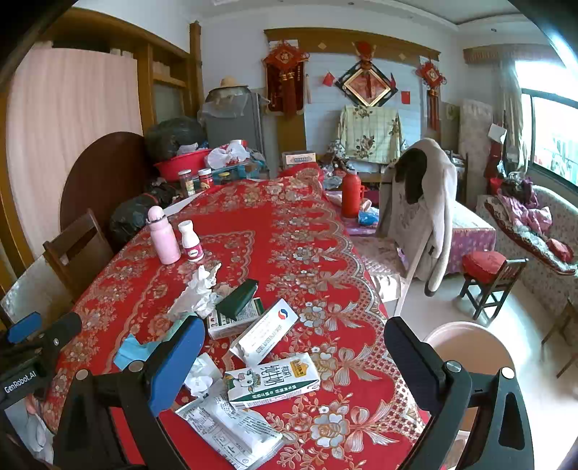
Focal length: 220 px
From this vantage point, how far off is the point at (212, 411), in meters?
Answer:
0.212m.
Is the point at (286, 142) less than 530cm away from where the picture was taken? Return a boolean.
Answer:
True
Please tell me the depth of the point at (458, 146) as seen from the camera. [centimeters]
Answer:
242.8cm.
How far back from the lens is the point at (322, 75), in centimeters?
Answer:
212.2cm.
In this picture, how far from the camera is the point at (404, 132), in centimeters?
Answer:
250.7cm.
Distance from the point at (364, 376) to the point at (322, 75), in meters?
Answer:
3.111m.
